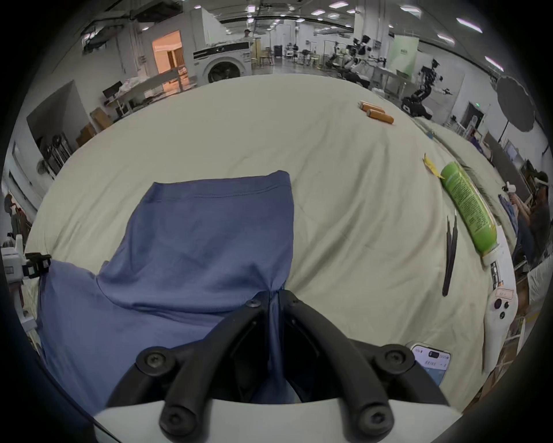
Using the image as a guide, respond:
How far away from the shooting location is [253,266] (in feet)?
0.532

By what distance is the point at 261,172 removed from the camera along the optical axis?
0.180 m

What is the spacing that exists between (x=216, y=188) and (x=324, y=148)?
161 millimetres

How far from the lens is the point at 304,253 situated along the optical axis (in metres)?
0.128

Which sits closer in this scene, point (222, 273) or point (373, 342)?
point (373, 342)

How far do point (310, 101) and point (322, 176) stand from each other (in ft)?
0.926

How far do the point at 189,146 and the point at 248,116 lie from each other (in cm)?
12.7

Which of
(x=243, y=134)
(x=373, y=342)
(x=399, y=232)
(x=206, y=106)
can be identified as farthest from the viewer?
(x=206, y=106)

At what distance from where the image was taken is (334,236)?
0.136 meters

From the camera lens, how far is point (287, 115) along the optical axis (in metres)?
0.269

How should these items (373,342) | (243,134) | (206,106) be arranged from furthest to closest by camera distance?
(206,106) → (243,134) → (373,342)

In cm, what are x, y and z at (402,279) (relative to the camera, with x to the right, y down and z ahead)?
(11.2, 5.1, 11.3)

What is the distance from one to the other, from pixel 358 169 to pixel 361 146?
0.214 feet

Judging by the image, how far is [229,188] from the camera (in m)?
0.221

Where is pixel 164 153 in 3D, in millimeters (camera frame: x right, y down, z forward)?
(-191, -116, 220)

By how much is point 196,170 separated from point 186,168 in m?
0.021

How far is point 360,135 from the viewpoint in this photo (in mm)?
236

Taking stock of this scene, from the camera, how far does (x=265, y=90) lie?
0.380 meters

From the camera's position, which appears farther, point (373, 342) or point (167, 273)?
point (167, 273)

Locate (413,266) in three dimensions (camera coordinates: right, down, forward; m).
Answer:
(0.131, 0.042, 0.118)

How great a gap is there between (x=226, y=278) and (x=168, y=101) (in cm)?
73.8

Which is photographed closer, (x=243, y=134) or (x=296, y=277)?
(x=296, y=277)

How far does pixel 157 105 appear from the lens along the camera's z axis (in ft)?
1.457
